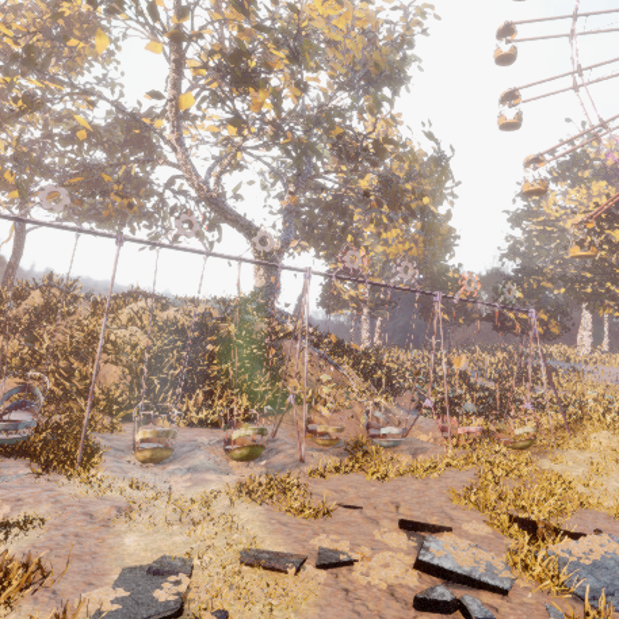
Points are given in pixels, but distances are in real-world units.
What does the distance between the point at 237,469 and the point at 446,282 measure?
5015 cm

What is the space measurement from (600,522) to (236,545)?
9224 millimetres

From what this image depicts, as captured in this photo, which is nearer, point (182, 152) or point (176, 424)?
point (176, 424)

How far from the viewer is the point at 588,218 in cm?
2633

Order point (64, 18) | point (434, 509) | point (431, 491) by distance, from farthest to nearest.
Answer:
point (64, 18) > point (431, 491) > point (434, 509)

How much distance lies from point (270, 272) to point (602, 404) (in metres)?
26.4

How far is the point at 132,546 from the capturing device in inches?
324

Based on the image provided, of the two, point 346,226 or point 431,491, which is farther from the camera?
point 346,226

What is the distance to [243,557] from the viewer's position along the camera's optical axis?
25.9ft

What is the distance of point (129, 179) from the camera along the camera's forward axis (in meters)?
45.0

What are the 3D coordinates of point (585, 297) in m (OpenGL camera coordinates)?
(26.02, 1.21, -38.39)

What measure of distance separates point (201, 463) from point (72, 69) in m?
41.7

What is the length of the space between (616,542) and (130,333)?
1899 cm

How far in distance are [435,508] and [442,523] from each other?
0.85 m

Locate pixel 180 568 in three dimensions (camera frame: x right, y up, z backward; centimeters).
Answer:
(-196, -402, -740)

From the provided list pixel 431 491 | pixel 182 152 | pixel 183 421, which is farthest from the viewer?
pixel 182 152

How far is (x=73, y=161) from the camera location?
133 ft

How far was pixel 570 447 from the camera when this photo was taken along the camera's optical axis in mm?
18356

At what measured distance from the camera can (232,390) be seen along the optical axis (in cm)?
1980

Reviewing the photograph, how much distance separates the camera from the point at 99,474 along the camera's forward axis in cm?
1143

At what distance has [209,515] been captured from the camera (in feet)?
31.7

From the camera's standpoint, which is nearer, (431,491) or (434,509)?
(434,509)

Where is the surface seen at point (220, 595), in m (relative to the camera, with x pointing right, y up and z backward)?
(-1.28, -4.21, -7.00)
